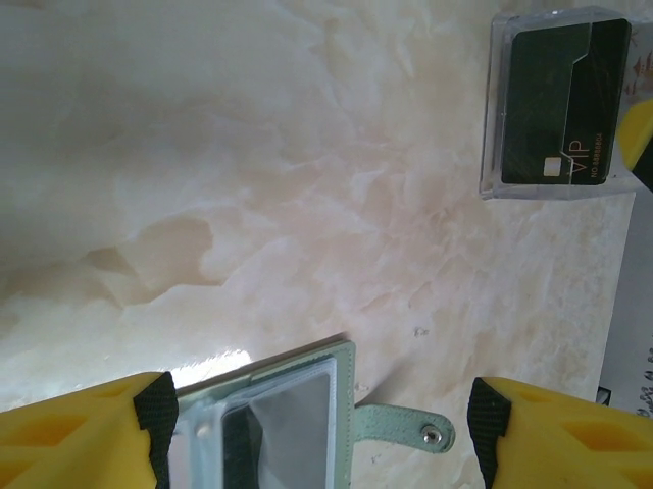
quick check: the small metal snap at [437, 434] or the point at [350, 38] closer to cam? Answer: The point at [350, 38].
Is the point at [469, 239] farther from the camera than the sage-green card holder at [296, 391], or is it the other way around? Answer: The point at [469, 239].
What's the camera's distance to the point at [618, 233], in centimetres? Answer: About 48 centimetres.
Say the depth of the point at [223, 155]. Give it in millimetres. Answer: About 140 millimetres.
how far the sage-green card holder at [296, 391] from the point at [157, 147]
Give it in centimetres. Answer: About 11 centimetres.
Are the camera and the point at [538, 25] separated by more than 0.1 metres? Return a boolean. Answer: True
